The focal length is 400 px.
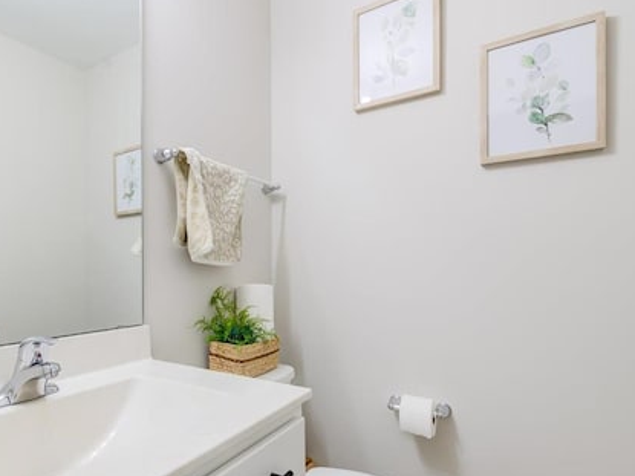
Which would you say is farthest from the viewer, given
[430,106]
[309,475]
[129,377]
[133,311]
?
[430,106]

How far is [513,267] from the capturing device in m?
1.29

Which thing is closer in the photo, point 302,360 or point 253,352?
point 253,352

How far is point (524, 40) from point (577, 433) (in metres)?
1.12

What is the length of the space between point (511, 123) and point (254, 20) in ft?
3.32

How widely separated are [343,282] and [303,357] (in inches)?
13.5

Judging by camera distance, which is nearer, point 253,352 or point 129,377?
point 129,377

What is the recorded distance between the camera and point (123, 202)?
99 cm

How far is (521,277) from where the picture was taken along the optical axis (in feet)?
4.20

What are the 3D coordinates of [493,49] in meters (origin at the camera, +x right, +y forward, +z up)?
(0.50, 1.34, 0.55)

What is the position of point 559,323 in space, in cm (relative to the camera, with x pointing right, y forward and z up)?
(66, 124, -25)

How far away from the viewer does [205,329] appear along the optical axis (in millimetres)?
1246

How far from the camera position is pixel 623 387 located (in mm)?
1172

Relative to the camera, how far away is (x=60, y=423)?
650 millimetres

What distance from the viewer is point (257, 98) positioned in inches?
63.6

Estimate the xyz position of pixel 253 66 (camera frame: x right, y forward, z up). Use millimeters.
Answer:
(-265, 1599, 665)

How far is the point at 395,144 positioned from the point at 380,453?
1.07 m

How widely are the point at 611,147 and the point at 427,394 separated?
0.86 m

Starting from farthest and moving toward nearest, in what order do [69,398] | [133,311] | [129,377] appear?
[133,311] → [129,377] → [69,398]

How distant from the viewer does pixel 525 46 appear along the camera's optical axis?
131 cm

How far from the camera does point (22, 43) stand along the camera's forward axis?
0.81m

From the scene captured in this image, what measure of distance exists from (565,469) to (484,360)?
343mm

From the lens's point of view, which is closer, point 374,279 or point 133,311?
point 133,311
